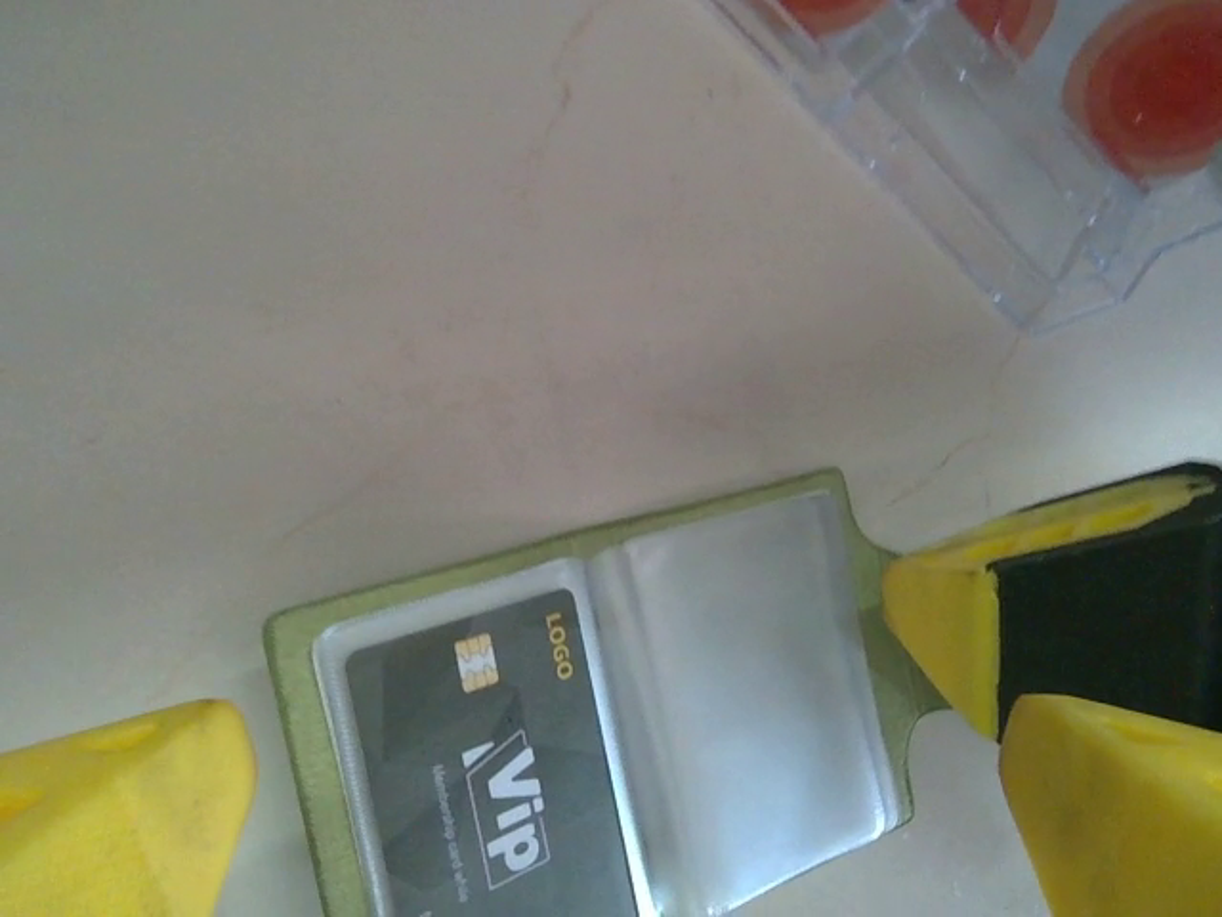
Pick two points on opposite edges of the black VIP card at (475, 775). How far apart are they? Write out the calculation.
True span ≈ 5.3 cm
Opposite edges: (370, 796), (604, 750)
Apparent span = sqrt((604 - 370)^2 + (796 - 750)^2) = 238 px
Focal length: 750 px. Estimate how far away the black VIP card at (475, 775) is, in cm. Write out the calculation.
Distance from the camera = focal length * true span / apparent span = 750 * 5.3 / 238 = 16.7 cm
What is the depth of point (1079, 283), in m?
0.253
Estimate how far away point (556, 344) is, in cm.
19.6
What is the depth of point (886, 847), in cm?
21.8
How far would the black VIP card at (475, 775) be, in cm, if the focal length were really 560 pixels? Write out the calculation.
Distance from the camera = focal length * true span / apparent span = 560 * 5.3 / 238 = 12.5 cm
